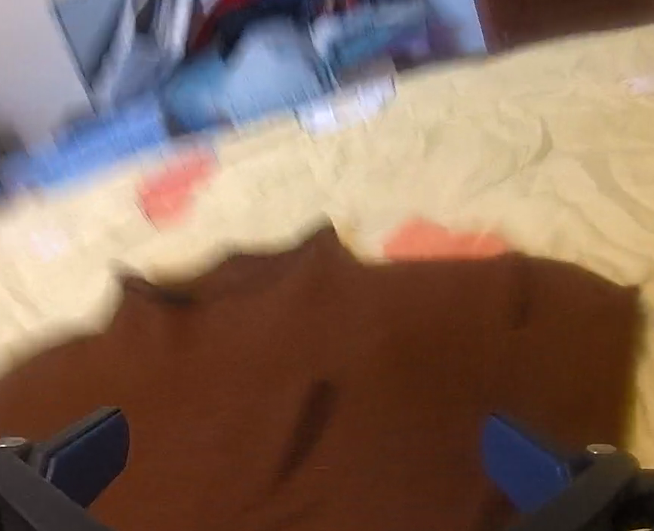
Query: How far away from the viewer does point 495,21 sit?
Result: ~2.125 meters
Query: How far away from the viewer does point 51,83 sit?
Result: ~2.411 meters
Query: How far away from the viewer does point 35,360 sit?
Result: ~0.349 meters
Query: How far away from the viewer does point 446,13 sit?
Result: ~2.132 meters
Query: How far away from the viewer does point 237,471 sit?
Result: ~0.214 meters
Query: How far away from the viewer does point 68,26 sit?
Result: ~2.246 meters
